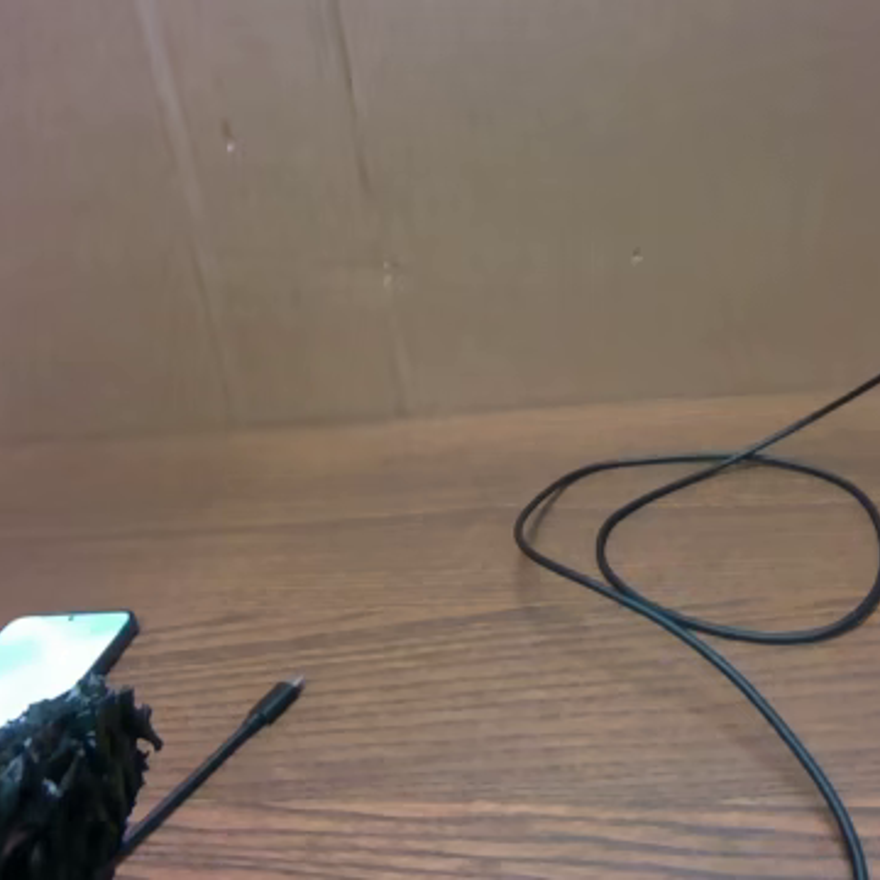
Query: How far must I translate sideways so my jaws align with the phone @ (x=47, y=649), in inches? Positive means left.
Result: +9.9
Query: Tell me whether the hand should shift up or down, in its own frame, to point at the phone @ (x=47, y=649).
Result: down
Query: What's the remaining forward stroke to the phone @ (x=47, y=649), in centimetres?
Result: 25.0
